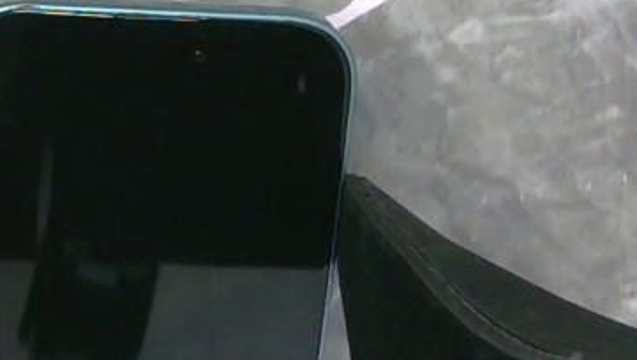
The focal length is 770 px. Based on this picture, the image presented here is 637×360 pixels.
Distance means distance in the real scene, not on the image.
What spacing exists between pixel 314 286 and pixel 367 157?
0.118 feet

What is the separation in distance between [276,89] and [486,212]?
68mm

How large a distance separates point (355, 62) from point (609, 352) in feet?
0.34

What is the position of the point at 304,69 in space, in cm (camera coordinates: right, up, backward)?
(-0.3, 1.9, -13.5)

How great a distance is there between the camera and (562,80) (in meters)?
0.18

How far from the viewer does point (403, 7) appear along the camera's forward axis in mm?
168

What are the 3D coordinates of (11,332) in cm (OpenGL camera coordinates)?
(-6.0, -3.0, -14.6)

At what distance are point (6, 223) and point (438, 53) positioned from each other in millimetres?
98

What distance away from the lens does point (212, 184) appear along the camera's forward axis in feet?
0.46

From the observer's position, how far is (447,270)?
0.333ft

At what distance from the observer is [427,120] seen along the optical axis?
175 mm

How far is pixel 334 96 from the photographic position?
13.8cm

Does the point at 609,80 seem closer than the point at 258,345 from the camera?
No

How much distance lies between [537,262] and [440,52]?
0.175ft

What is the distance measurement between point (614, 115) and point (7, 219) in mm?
132

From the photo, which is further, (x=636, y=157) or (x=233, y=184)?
(x=636, y=157)

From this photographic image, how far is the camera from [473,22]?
17.2 centimetres

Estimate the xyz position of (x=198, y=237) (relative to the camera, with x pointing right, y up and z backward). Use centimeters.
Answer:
(-2.3, -1.1, -14.5)

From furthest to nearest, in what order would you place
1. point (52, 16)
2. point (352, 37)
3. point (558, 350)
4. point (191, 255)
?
point (352, 37), point (191, 255), point (52, 16), point (558, 350)

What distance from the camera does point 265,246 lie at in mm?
148

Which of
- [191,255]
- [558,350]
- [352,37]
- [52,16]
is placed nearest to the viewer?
[558,350]

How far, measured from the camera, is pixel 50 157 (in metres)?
0.13

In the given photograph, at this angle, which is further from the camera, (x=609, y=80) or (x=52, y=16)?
(x=609, y=80)
